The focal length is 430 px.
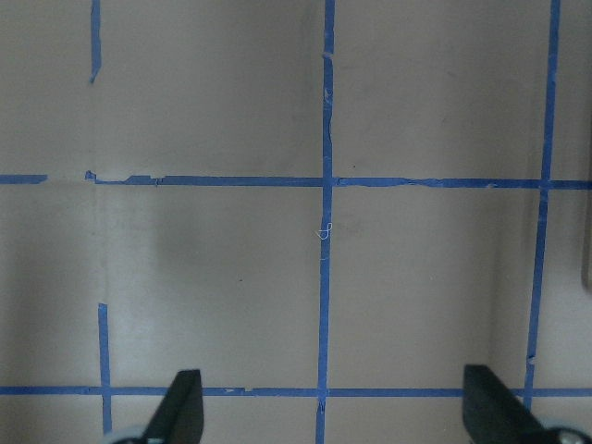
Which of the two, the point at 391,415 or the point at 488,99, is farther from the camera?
the point at 391,415

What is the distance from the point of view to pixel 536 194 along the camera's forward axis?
1.533ft

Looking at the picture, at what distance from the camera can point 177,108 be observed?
17.76 inches

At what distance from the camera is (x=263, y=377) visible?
0.484 metres

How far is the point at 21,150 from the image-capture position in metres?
0.453

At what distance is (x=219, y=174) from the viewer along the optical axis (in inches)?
18.08

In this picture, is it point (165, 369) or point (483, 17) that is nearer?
point (483, 17)

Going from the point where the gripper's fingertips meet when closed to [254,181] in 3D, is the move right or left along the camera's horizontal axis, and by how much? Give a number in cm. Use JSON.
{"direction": "left", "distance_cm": 6.1}

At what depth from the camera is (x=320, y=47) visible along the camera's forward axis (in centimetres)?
44.7

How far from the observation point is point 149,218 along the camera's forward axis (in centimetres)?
46.3

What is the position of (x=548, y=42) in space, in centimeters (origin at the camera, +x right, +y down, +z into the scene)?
(26.1, -18.8, 45.0)

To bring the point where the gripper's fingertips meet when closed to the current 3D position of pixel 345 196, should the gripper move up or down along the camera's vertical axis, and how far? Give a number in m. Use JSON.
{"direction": "up", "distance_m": 0.085}

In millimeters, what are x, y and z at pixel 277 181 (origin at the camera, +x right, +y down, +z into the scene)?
(-25, -41, 461)

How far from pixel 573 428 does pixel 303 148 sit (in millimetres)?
452

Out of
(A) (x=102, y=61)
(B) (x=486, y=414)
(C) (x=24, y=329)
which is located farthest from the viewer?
(C) (x=24, y=329)

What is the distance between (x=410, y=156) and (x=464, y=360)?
24.0cm

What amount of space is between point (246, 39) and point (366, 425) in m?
0.449

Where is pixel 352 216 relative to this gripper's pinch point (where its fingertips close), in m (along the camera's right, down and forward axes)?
(0.045, -0.063, 0.307)

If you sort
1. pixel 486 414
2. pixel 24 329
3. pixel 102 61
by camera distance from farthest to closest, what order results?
1. pixel 24 329
2. pixel 102 61
3. pixel 486 414

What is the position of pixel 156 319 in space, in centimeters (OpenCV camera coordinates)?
(-16.1, 11.1, 47.5)

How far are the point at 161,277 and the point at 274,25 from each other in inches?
11.59

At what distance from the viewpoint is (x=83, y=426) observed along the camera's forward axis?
0.487m

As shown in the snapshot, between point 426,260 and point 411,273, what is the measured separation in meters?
0.022

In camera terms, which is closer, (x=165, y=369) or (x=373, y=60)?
(x=373, y=60)

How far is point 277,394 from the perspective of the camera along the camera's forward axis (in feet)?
1.596

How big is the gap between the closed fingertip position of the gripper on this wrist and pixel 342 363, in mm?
343

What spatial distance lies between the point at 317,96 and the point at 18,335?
1.388 ft
